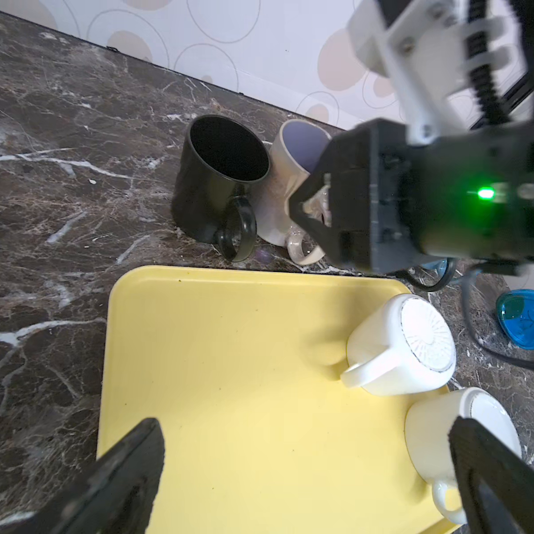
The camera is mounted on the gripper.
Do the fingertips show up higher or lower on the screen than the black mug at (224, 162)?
Lower
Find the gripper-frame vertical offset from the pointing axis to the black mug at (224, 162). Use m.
0.037 metres up
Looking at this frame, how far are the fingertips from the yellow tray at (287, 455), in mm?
204 millimetres
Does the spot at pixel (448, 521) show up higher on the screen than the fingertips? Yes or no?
No
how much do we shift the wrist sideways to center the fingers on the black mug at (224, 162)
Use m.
0.089 metres to the left
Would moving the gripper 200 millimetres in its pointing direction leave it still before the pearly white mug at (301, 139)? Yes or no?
Yes
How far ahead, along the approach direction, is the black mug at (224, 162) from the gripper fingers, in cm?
28.5 centimetres
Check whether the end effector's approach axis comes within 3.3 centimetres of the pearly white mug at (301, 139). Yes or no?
No
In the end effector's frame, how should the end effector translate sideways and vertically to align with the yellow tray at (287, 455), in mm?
17 millimetres to the left and 172 millimetres down
